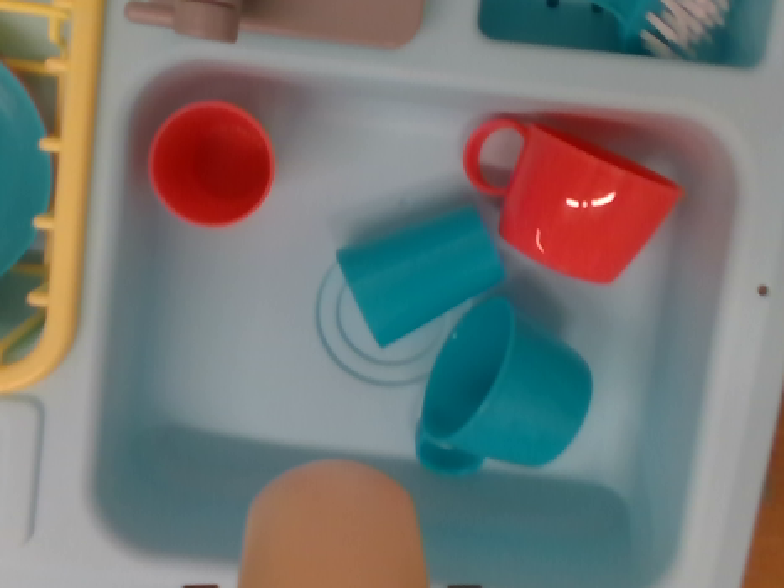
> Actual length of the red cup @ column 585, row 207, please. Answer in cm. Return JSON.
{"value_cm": 7.3}
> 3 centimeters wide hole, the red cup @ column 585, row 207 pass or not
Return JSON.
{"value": false}
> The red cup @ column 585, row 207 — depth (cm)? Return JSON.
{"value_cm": 34.3}
